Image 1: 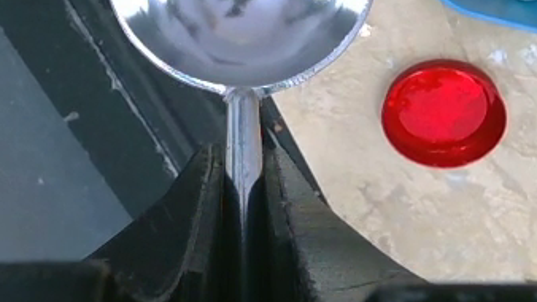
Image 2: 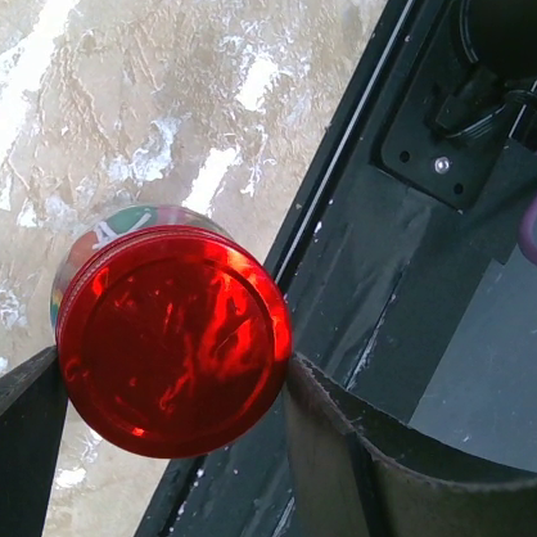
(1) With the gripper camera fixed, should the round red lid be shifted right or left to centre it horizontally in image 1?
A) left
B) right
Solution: A) left
